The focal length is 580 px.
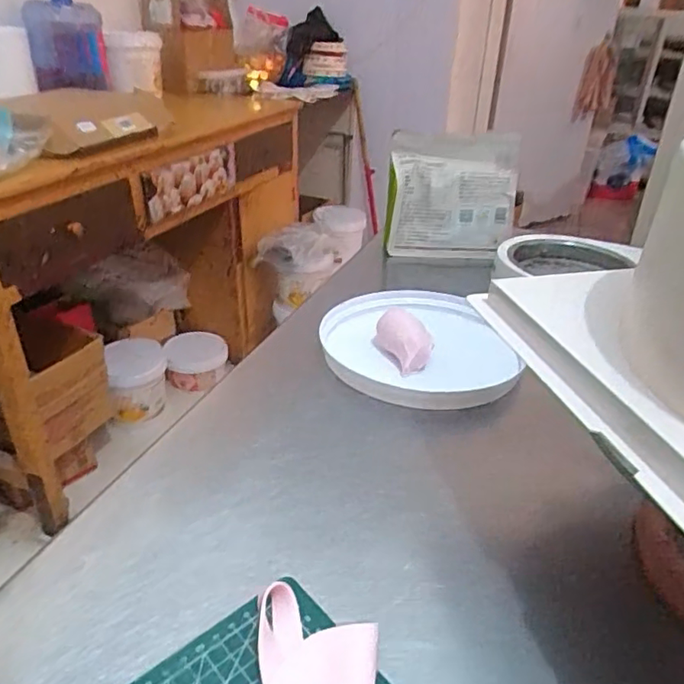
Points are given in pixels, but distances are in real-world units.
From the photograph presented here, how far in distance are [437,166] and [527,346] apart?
21.04 inches

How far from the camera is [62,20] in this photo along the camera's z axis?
1332 millimetres

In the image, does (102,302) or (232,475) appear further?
(102,302)

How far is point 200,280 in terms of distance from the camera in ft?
5.976

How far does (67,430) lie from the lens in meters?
1.396

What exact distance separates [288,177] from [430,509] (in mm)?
1624

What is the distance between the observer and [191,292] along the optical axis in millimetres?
1845

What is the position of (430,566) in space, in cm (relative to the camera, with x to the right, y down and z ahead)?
(5.7, 14.5, 37.6)

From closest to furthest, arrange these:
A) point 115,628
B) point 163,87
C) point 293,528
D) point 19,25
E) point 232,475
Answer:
1. point 115,628
2. point 293,528
3. point 232,475
4. point 19,25
5. point 163,87

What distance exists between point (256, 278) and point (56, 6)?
2.890 feet

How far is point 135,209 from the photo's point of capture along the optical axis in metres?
1.324

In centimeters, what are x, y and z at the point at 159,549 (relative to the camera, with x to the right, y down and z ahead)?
(-11.8, 13.5, 38.0)

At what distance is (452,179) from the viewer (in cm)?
82.0

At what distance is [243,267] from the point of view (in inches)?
73.17

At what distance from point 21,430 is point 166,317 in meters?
0.747

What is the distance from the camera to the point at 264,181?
5.754ft

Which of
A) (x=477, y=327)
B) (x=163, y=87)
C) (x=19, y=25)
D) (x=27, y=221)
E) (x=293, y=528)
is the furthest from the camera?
(x=163, y=87)

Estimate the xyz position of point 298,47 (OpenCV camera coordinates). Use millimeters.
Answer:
(-162, -1086, 2154)

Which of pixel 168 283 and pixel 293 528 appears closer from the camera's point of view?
pixel 293 528

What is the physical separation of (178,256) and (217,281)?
137 mm

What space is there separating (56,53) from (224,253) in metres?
0.654

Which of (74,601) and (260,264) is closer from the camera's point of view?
(74,601)

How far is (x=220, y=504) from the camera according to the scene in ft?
1.361
